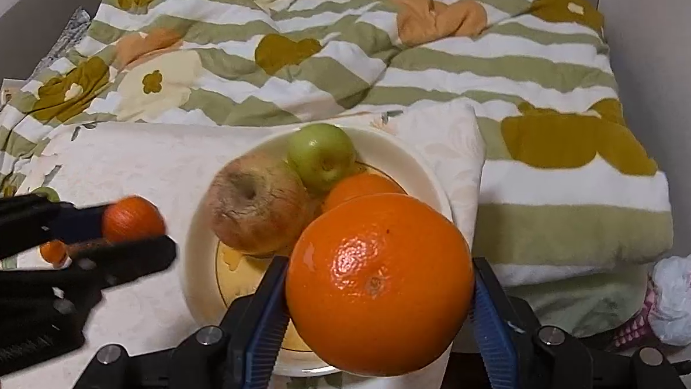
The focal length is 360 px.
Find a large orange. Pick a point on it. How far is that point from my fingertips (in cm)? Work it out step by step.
Where the fingertips would meet: pixel (380, 274), depth ≈ 12.9 cm
Large orange: pixel (380, 285), depth ≈ 9.1 cm
Forward = object depth - fingertip depth = 9.1 - 12.9 = -3.8 cm
Right of the fingertips ≈ 0.0 cm
Down from the fingertips ≈ -0.8 cm
Total distance = √(forward² + right² + down²) = √((-3.8)² + 0.0² + (-0.8)²) = 3.9 cm
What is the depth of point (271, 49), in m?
0.718
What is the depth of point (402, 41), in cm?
73.2
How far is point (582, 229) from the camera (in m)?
0.371
